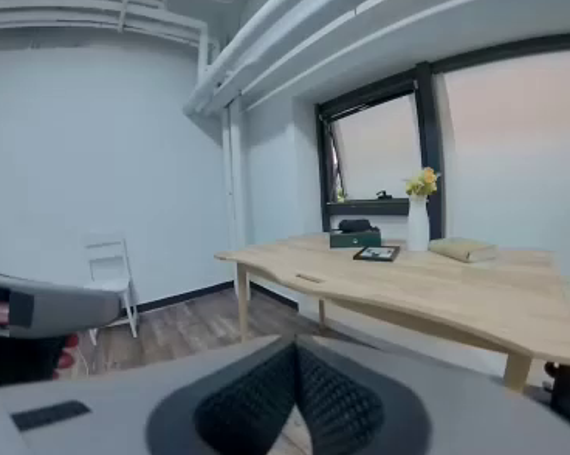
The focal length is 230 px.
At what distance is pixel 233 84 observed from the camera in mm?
1733

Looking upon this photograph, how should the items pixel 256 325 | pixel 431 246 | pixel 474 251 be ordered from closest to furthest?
pixel 474 251
pixel 431 246
pixel 256 325

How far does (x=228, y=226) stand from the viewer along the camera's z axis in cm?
234.8

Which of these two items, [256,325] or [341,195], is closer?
[256,325]

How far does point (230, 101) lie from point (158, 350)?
7.033 feet

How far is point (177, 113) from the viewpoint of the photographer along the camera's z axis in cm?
216.8

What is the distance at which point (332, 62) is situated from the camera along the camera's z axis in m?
1.354

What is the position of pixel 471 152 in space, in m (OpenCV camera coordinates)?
(1.064, -0.435, 1.070)

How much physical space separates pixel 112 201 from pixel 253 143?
4.662 feet

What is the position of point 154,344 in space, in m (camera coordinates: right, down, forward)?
(-0.978, 0.860, 1.529)

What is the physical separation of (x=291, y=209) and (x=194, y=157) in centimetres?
125.4

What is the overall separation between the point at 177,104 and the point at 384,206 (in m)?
2.218

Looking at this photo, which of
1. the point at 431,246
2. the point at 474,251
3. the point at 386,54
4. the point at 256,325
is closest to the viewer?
the point at 474,251

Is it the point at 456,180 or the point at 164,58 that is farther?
the point at 164,58

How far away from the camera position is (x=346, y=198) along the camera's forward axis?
1967 mm

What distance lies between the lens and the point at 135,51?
1.811 meters

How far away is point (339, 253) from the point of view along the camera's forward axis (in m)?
0.993

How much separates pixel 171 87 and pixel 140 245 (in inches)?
63.34

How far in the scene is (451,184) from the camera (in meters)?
1.194

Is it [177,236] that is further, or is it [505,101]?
[177,236]

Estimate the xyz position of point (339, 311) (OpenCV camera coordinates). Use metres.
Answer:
(0.394, 0.619, 1.619)

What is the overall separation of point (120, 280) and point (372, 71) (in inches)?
100.23

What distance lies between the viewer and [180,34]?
1.754 meters
